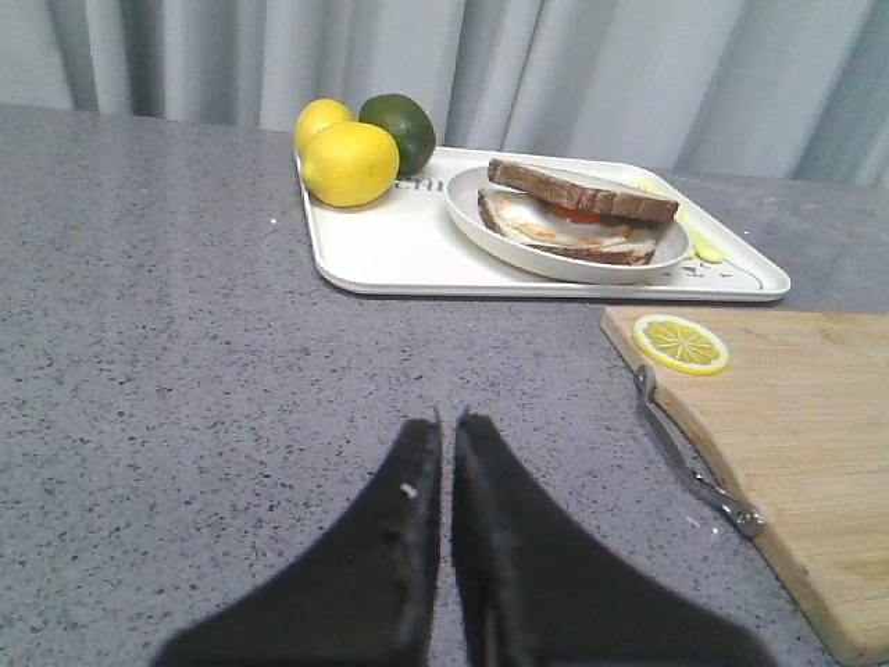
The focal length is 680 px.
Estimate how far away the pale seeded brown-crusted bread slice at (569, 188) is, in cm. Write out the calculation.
Physical size ≈ 14.9 cm
Edge pixels: (487, 168), (673, 215)
Size in the image = √((673 - 487)² + (215 - 168)²) = 192 px
Distance from the camera = focal length · physical size / size in the image = 680 · 14.9 / 192 = 52.8 cm
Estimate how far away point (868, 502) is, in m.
0.330
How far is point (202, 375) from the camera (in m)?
0.341
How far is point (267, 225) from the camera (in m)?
0.492
